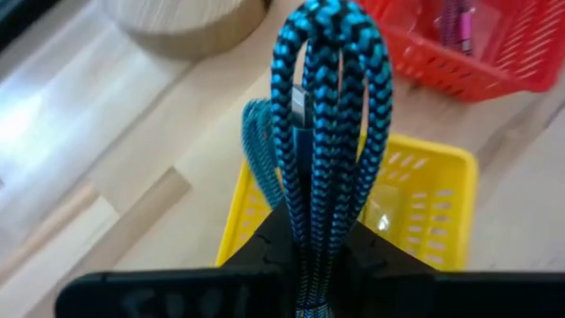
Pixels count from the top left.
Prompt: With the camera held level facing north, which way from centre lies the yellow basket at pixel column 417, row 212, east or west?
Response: East.

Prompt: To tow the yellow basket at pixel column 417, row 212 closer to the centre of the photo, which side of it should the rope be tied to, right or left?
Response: Left.

